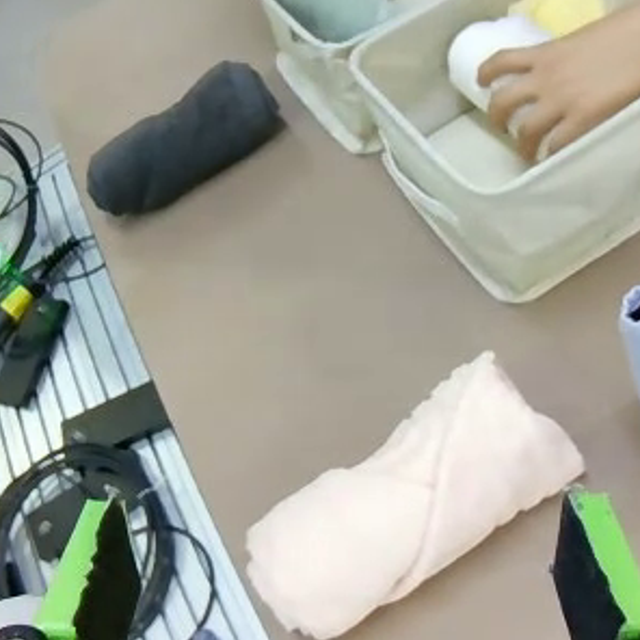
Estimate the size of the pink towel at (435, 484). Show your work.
Actual size ≈ 20.7 cm
Endpoints: (272, 608), (533, 411)
Apparent size = sqrt((533 - 272)^2 + (608 - 411)^2) = 327 px
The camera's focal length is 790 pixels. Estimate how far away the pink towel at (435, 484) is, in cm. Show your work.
Depth = focal length * actual size / apparent size = 790 * 20.7 / 327 = 50.0 cm
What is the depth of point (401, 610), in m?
0.510
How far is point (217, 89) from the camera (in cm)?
75.7
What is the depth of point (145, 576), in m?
0.729
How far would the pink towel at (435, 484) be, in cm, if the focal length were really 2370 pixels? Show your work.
Depth = focal length * actual size / apparent size = 2370 * 20.7 / 327 = 150.0 cm
